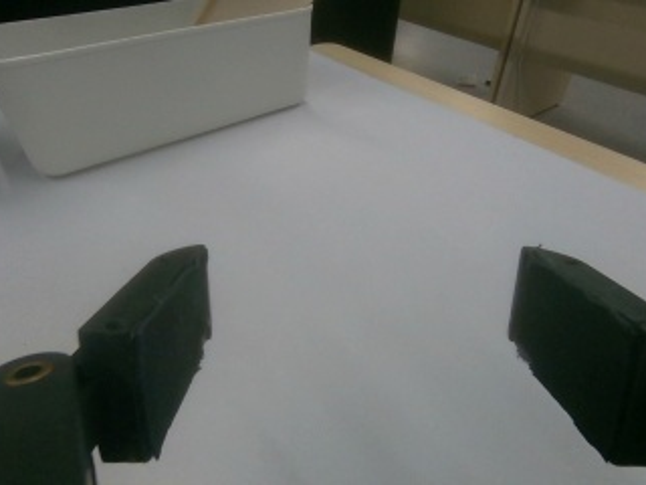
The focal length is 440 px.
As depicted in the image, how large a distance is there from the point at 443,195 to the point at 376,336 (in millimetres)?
150

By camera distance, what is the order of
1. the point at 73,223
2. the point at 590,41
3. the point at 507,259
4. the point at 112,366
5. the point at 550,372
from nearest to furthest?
the point at 112,366, the point at 550,372, the point at 507,259, the point at 73,223, the point at 590,41

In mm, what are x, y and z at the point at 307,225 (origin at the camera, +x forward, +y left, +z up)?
(309, 11, 12)

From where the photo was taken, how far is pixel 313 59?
1.845 feet

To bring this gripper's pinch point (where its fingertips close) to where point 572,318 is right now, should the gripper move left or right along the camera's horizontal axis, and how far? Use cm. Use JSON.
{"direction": "right", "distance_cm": 3.8}

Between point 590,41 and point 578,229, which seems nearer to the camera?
point 578,229

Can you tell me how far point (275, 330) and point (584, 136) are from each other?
210.0 centimetres

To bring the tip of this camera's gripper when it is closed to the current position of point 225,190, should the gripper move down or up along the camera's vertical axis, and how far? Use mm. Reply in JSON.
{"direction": "up", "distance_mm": 46}

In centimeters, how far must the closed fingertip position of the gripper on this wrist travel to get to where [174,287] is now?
4.9

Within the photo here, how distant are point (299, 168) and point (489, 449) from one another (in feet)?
0.82

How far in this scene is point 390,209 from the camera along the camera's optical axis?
12.83 inches

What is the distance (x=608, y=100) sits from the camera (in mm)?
2213

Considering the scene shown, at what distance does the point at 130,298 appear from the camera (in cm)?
7.2

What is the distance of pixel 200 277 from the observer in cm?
8.9

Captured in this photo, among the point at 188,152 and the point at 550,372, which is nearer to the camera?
the point at 550,372

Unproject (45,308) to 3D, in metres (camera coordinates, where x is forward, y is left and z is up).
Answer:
(0.248, 0.159, -0.038)

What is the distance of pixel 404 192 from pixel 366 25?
1.23 m

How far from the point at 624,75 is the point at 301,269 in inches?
64.73

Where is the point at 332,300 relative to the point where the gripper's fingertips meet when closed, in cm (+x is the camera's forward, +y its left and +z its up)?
(14.5, 0.3, -2.7)

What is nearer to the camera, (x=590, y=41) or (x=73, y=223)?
(x=73, y=223)

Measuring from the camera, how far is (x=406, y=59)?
8.522 ft

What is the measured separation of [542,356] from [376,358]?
14.3 cm

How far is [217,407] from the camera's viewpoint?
0.21m

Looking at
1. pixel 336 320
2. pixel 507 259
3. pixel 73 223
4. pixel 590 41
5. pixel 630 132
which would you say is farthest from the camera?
pixel 630 132

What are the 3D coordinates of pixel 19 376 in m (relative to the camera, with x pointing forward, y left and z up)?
(0.061, 0.043, -0.019)

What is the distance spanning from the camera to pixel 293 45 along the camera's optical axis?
1.335ft

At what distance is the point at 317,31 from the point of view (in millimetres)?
1282
